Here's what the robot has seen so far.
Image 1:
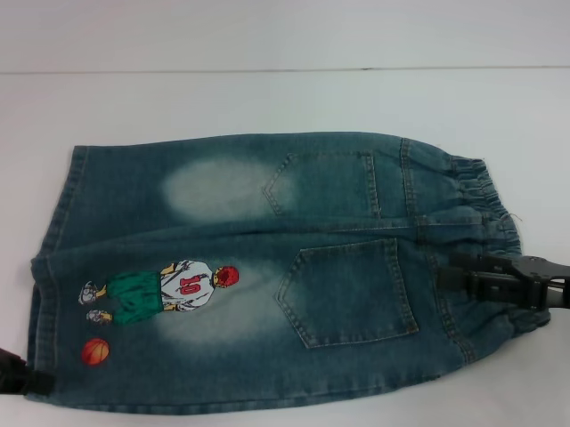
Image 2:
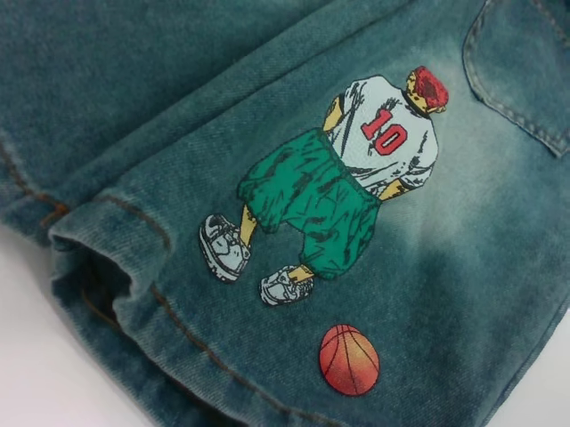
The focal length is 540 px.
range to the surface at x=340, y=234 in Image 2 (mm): 225
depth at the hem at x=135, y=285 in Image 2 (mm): 151
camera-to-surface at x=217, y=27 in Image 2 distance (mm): 233
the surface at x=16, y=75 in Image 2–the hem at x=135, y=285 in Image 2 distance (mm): 89
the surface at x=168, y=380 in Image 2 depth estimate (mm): 173
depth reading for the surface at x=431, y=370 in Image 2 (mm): 218
